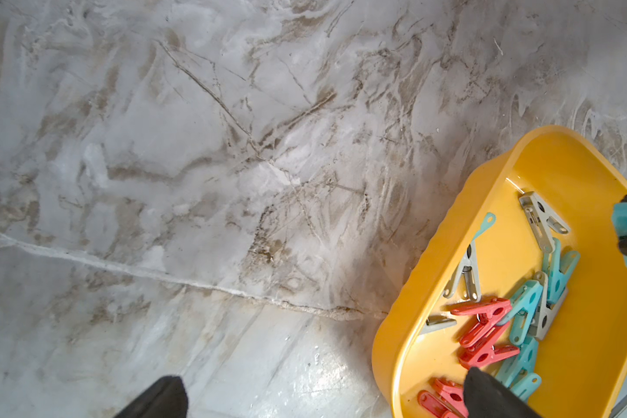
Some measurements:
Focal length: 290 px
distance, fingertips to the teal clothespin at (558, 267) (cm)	28.0
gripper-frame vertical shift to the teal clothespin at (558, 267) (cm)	down 7.3
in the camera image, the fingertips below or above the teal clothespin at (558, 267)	below
